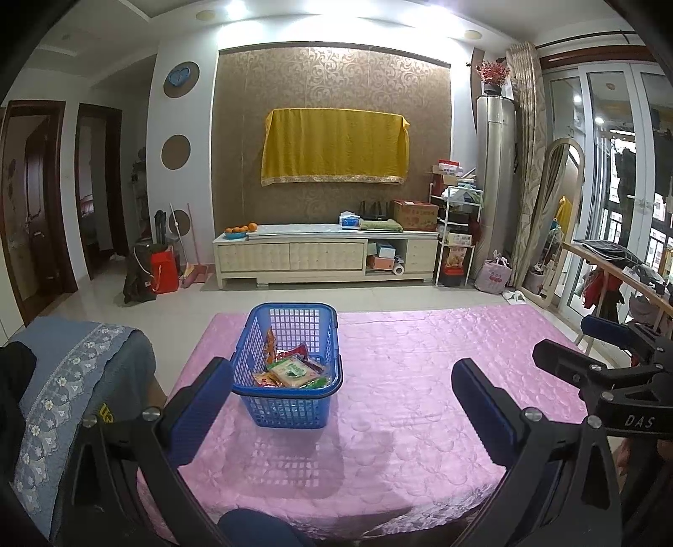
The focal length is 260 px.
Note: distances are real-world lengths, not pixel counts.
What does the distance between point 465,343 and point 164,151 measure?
2511mm

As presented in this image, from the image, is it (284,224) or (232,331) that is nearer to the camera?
(232,331)

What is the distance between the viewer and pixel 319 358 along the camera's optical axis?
590 mm

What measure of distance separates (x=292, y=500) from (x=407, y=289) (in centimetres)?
182.8

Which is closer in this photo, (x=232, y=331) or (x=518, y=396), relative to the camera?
(x=518, y=396)

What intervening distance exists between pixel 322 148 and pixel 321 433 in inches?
76.06

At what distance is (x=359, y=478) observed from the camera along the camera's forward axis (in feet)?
1.03

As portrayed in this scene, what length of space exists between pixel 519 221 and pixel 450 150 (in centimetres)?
89.3

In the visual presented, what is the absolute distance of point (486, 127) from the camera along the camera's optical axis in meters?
1.65

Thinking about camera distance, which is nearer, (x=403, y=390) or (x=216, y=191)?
(x=403, y=390)

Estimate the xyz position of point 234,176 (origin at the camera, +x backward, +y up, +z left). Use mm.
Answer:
(-1895, 886, 888)

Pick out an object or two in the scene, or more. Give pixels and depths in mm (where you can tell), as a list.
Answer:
- blue plastic basket (290, 370): 456 mm
- TV cabinet (328, 253): 1871 mm
- pink tablecloth (412, 379): 529 mm
- blue-grey embroidered cover (72, 379)

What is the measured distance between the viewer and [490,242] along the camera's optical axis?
190.6 cm

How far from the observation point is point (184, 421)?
0.06m

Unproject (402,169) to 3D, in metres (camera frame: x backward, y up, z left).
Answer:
(-1.940, 0.937, -0.506)

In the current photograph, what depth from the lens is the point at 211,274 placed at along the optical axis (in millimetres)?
2103

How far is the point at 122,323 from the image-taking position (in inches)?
51.96

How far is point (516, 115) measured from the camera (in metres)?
1.55
